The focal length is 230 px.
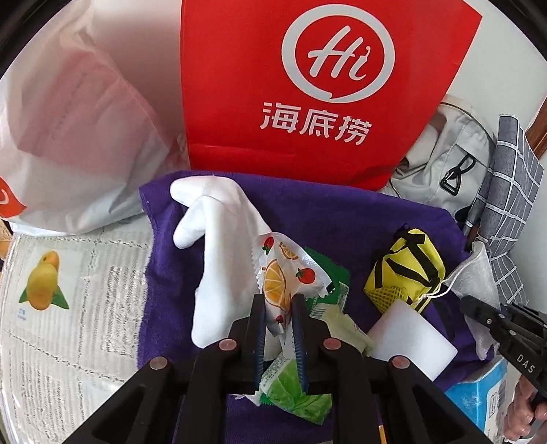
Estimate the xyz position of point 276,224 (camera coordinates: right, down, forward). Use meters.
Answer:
(0.003, 0.003, 0.211)

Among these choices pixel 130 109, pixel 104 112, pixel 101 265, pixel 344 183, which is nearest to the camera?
pixel 104 112

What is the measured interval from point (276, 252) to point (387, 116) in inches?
6.15

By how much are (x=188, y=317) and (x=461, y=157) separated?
1.127 ft

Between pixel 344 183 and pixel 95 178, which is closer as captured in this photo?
pixel 95 178

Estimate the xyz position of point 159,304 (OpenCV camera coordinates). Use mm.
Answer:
(-71, 49, 120)

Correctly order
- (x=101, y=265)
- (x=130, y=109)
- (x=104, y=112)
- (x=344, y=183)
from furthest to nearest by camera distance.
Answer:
(x=344, y=183)
(x=101, y=265)
(x=130, y=109)
(x=104, y=112)

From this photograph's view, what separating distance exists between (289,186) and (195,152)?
0.095 meters

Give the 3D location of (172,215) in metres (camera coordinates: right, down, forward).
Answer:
(-0.078, -0.006, 0.162)

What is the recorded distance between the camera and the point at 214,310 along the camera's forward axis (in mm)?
117

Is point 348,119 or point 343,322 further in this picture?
point 348,119

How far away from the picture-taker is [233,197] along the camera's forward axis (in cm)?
14.6

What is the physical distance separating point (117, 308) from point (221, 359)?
141 mm

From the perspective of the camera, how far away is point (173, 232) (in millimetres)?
158

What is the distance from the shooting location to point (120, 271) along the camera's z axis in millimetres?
162

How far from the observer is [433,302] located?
0.195m

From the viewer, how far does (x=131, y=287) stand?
0.158m

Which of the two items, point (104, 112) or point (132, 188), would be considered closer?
point (104, 112)

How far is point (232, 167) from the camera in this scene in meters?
0.214

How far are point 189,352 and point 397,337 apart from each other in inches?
5.82

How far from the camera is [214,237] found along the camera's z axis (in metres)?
0.117

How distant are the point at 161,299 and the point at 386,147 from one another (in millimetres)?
234

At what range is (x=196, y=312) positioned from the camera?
0.402 feet
